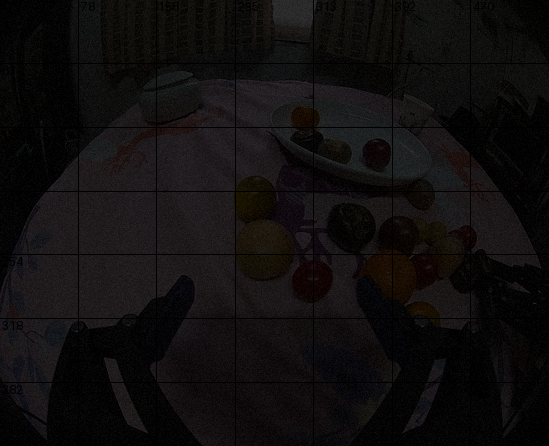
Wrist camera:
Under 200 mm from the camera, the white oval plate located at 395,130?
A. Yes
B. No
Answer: B
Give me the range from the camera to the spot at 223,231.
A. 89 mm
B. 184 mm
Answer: B
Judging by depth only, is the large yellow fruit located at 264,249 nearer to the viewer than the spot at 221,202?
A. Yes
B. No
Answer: A
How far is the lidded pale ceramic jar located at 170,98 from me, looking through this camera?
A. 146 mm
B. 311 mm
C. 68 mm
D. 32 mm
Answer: B
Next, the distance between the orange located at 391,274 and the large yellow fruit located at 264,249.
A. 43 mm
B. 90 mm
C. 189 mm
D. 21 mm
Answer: B
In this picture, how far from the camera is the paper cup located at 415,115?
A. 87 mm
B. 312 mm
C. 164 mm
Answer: B
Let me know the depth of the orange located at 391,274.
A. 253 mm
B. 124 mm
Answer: B
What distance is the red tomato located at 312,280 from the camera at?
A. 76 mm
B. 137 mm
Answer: B
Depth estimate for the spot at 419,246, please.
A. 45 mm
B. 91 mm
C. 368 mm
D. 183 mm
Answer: D
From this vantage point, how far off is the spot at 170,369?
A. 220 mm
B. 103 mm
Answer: B
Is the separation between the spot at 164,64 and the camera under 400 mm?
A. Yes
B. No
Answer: B
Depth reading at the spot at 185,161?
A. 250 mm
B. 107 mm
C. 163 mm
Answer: A
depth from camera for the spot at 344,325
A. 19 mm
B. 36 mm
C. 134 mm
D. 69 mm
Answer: C
